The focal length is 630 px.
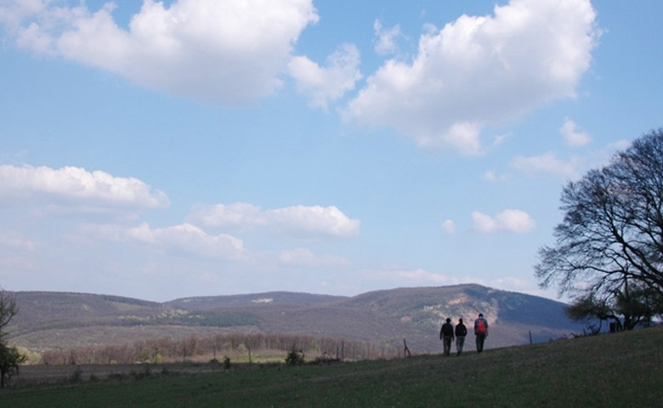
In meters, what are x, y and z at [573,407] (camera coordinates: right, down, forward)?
(5.80, 4.88, 15.09)

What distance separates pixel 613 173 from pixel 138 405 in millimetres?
38265

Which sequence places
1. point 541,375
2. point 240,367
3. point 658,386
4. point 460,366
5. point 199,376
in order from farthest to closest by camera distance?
point 240,367, point 199,376, point 460,366, point 541,375, point 658,386

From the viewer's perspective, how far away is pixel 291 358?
45.5m

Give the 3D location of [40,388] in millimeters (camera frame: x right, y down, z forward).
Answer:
(-17491, 11057, 37812)

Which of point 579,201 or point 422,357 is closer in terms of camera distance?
point 422,357

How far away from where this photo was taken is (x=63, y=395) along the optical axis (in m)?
31.8

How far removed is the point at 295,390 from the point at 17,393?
19.0 m

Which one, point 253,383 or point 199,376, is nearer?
point 253,383

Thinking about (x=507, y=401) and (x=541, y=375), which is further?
(x=541, y=375)

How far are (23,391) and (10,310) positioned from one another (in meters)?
8.62

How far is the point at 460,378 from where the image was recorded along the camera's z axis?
22.2 m

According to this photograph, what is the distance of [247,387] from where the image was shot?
28922 mm

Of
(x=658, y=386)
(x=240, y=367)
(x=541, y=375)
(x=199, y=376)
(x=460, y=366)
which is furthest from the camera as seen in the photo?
(x=240, y=367)

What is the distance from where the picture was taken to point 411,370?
91.2ft

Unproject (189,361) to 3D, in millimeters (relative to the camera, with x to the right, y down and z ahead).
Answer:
(-15067, 16786, 67000)

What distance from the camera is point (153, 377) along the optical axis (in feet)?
131

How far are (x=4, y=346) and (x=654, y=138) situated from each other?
47.5m

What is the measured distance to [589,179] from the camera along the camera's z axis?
4859cm

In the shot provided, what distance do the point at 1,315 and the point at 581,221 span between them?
137 ft

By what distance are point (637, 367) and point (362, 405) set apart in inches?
338

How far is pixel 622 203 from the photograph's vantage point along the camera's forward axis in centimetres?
4603

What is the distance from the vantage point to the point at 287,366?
42000mm
